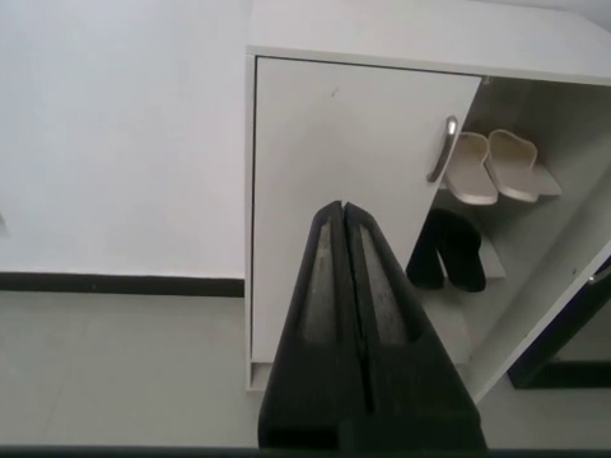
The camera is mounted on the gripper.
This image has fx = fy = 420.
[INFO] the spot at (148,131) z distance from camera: 30 in.
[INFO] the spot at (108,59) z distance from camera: 26 in.
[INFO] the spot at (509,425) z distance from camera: 37 in.
